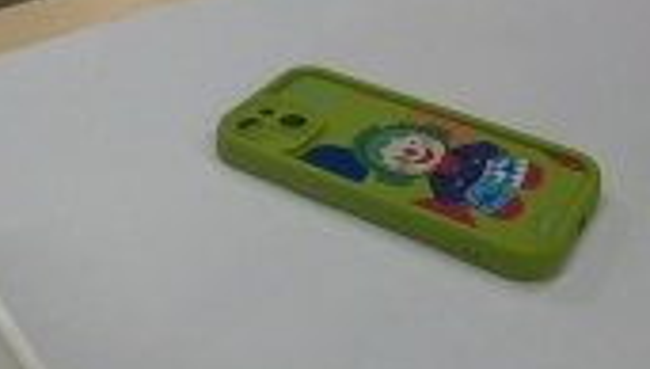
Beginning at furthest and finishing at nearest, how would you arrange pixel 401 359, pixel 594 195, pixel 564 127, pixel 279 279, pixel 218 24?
1. pixel 218 24
2. pixel 564 127
3. pixel 594 195
4. pixel 279 279
5. pixel 401 359

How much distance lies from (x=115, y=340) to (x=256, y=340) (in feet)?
0.15

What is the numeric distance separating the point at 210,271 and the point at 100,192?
2.65 inches

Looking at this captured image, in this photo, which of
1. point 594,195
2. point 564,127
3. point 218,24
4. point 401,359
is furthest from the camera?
point 218,24

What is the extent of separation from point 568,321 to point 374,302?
0.07m

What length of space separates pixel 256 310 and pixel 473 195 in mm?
99

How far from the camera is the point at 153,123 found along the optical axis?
1.245ft

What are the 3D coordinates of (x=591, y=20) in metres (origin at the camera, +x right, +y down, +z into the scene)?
(0.160, -0.098, 0.497)

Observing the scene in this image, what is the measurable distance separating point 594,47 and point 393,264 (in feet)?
0.75

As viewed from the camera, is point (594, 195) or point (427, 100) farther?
point (427, 100)

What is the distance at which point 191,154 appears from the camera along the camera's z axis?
360 millimetres

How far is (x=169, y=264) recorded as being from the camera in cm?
30.0

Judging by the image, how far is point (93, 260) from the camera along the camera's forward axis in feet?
0.98

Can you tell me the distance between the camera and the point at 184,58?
1.416 feet

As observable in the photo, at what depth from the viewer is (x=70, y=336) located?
0.880 ft

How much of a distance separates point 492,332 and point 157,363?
112 millimetres

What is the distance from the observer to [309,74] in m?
0.40

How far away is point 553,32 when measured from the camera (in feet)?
1.58

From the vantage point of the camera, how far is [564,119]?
402 millimetres

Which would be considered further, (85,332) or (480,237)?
(480,237)

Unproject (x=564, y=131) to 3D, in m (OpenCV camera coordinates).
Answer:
(0.113, -0.025, 0.393)

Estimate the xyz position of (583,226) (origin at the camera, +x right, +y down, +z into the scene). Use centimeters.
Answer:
(10.3, 1.7, 33.3)

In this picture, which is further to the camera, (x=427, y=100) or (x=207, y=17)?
(x=207, y=17)
